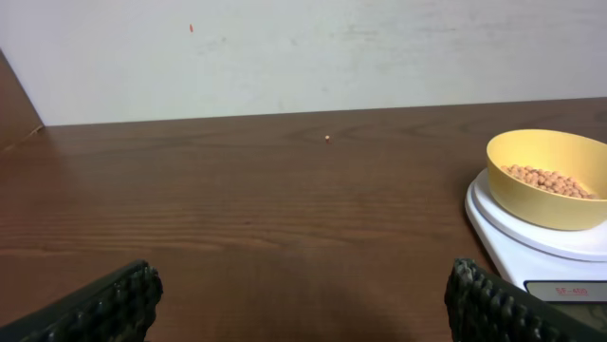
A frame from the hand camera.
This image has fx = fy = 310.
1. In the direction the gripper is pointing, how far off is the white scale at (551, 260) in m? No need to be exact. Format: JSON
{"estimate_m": 0.13}
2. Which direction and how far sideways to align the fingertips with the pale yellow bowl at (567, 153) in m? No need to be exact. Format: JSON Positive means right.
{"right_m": 0.27}
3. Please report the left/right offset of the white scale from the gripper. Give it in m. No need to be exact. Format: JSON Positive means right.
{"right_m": 0.21}
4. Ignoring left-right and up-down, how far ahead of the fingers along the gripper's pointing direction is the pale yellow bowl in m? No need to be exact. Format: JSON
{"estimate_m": 0.22}
